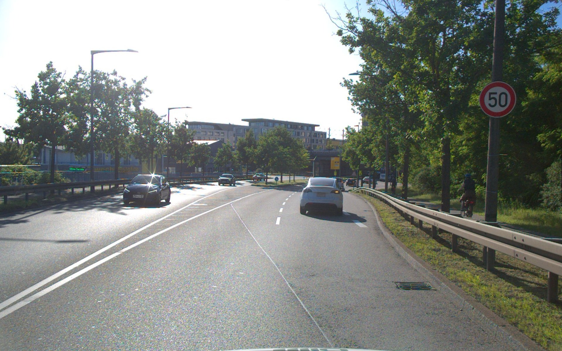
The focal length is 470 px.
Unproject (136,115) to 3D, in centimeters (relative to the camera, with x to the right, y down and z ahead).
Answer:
(-1169, -423, 3699)

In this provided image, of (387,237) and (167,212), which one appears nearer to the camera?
(387,237)

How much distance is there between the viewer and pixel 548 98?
24148 mm

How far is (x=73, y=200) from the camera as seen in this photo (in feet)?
76.9

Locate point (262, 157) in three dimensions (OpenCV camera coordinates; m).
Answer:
(-3.47, -2.25, 71.60)

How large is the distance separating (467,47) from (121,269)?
7.78 meters

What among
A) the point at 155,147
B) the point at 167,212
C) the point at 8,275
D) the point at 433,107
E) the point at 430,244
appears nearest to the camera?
the point at 8,275

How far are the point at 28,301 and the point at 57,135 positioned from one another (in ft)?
70.8

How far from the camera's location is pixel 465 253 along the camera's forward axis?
30.6 feet

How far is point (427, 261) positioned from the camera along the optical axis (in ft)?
27.9

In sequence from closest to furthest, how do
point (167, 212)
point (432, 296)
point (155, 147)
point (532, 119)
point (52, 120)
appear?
1. point (432, 296)
2. point (167, 212)
3. point (52, 120)
4. point (532, 119)
5. point (155, 147)

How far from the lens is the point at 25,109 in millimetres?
22516

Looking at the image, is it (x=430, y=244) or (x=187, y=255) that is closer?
(x=187, y=255)

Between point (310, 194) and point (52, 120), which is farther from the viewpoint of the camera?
point (52, 120)

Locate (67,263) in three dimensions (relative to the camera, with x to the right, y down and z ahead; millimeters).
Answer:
(-3741, 1490, 8118)

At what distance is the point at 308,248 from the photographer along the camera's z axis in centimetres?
1072

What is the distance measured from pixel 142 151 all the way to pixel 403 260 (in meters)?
41.7

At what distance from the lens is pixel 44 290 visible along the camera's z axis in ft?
20.3

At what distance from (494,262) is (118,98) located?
3233 centimetres

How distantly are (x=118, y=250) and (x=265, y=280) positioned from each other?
12.7 feet

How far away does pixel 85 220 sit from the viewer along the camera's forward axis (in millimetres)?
15506

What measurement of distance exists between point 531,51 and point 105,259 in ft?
31.9

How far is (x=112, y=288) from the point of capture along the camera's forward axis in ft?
21.2
